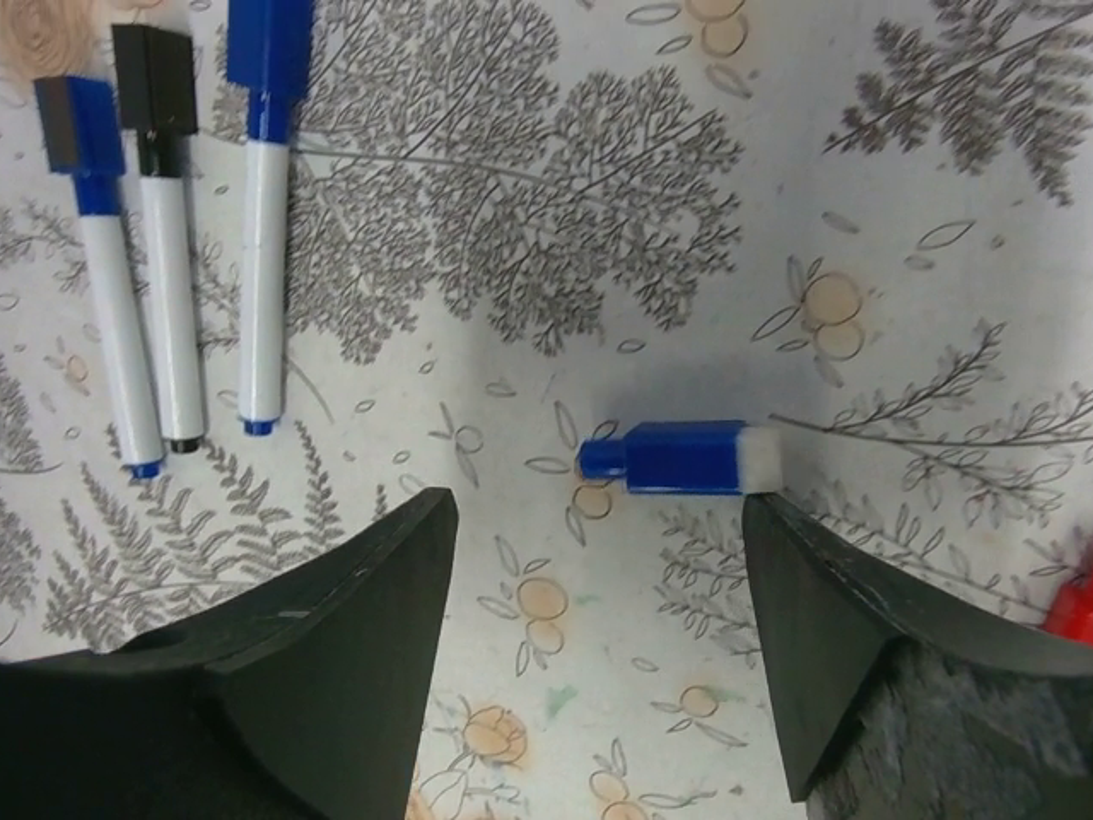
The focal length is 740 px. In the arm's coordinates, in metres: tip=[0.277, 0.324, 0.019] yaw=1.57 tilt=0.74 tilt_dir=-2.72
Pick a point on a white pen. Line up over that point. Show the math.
White pen: at (151, 50)
Where the gripper would land: (622, 489)
Offset right in the image ≈ -0.110 m
Offset up in the image ≈ 0.098 m
Image right, in the arm's axes = (cos(yaw), sin(yaw)) = (cos(1.57), sin(1.57)) = (0.001, 1.000)
Image up, in the arm's axes = (-sin(yaw), cos(yaw)) = (-1.000, 0.001)
Move = offset right · image right + offset up · image up = -0.110 · (0.001, 1.000) + 0.098 · (-1.000, 0.001) = (-0.098, -0.110) m
New position = tip + move = (0.277, 0.324) + (-0.098, -0.110) = (0.179, 0.214) m
Distance to move = √((-0.098)² + (-0.110)²) = 0.147 m
Lined up before moving (within 0.02 m)? 0.147 ≥ 0.02, so no
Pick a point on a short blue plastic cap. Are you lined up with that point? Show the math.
Short blue plastic cap: at (603, 451)
Where the gripper would land: (622, 489)
Offset right in the image ≈ 0.000 m
Offset up in the image ≈ 0.012 m
Image right, in the arm's axes = (cos(yaw), sin(yaw)) = (cos(1.57), sin(1.57)) = (0.001, 1.000)
Image up, in the arm's axes = (-sin(yaw), cos(yaw)) = (-1.000, 0.001)
Move = offset right · image right + offset up · image up = 0.000 · (0.001, 1.000) + 0.012 · (-1.000, 0.001) = (-0.012, 0.000) m
New position = tip + move = (0.277, 0.324) + (-0.012, 0.000) = (0.265, 0.324) m
Distance to move = √((-0.012)² + 0.000²) = 0.012 m
Lined up (within 0.02 m)? 0.012 < 0.02, so yes
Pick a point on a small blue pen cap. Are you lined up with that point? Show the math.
Small blue pen cap: at (81, 137)
Where the gripper would land: (622, 489)
Offset right in the image ≈ -0.136 m
Offset up in the image ≈ 0.081 m
Image right, in the arm's axes = (cos(yaw), sin(yaw)) = (cos(1.57), sin(1.57)) = (0.001, 1.000)
Image up, in the arm's axes = (-sin(yaw), cos(yaw)) = (-1.000, 0.001)
Move = offset right · image right + offset up · image up = -0.136 · (0.001, 1.000) + 0.081 · (-1.000, 0.001) = (-0.081, -0.136) m
New position = tip + move = (0.277, 0.324) + (-0.081, -0.136) = (0.196, 0.188) m
Distance to move = √((-0.081)² + (-0.136)²) = 0.158 m
Lined up (within 0.02 m)? 0.158 ≥ 0.02, so no
